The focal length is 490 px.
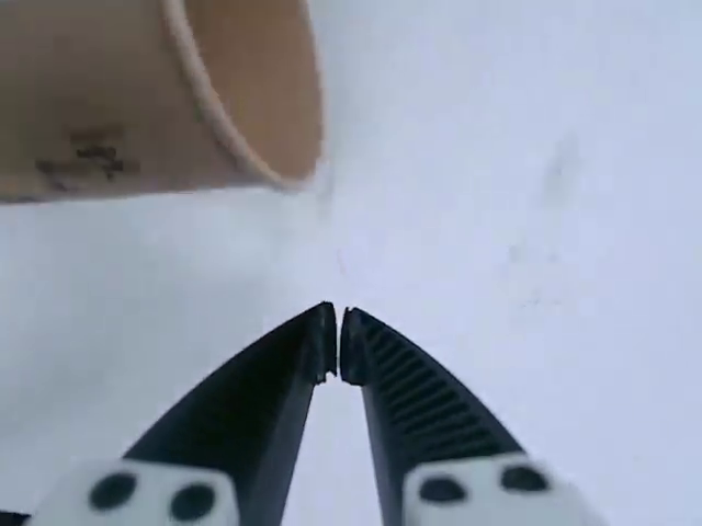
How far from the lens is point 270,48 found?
5.75 inches

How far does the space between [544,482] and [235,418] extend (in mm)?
56

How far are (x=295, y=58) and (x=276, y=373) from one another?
93 millimetres

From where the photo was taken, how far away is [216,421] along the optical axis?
0.308ft

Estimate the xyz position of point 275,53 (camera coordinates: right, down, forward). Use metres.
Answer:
(-0.025, -0.062, 0.146)

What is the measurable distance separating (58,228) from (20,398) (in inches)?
3.17

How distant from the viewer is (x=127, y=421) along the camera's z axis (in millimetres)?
219

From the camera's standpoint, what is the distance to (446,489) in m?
0.077

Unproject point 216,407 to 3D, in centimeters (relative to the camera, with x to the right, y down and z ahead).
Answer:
(-2.8, 2.8, 9.8)

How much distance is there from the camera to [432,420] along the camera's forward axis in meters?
0.096

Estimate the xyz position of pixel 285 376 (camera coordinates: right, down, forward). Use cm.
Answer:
(-1.6, 2.5, 10.8)

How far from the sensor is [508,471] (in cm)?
8.1

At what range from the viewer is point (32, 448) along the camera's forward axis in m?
0.218

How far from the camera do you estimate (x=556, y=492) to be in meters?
0.076

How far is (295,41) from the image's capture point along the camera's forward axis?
0.480 feet
